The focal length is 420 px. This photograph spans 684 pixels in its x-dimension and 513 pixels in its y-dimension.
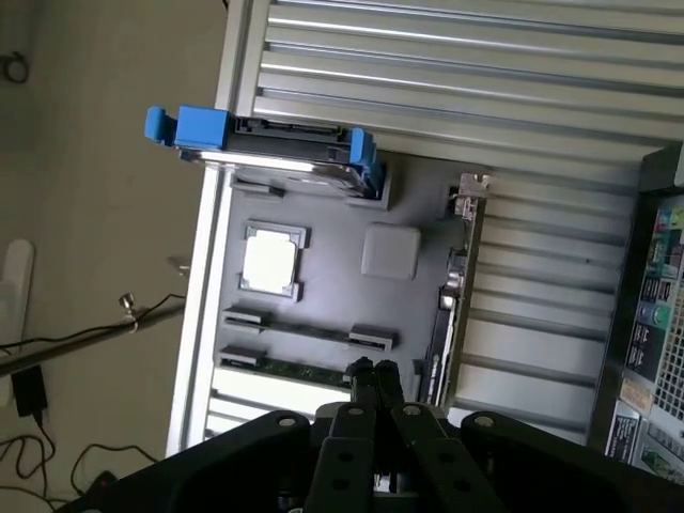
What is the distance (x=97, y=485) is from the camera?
1.334 meters

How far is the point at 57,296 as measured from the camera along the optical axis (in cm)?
133.4

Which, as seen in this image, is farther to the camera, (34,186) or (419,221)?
(34,186)

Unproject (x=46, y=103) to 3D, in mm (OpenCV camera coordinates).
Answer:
(-933, -501, 1316)

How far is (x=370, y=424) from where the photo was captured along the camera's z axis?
104mm

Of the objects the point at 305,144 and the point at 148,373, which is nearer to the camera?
the point at 305,144

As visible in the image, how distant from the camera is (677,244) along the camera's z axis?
0.934 ft

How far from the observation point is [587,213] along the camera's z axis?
1.100ft

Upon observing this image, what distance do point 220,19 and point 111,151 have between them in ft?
1.688

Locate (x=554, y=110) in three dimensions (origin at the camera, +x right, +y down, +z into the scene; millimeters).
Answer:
(171, -121, 335)

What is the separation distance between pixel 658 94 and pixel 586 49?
2.56 inches

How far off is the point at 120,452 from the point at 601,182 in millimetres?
1503

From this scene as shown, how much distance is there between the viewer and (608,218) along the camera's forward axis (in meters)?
0.332

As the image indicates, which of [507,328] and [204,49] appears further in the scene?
[204,49]

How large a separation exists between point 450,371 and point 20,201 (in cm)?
155.7

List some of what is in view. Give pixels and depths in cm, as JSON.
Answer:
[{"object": "processor chip", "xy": [269, 259], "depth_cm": 35.3}]

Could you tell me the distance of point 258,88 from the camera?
0.373 m

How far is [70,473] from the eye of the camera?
1.360 m
